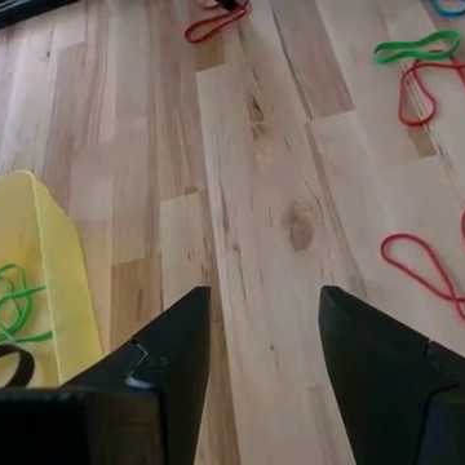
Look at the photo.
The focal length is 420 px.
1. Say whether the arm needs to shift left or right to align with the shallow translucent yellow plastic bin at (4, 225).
From what I can see, left.
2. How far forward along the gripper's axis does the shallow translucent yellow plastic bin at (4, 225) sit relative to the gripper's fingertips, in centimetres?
23.7 centimetres ahead.
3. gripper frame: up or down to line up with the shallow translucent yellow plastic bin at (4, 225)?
It's down.
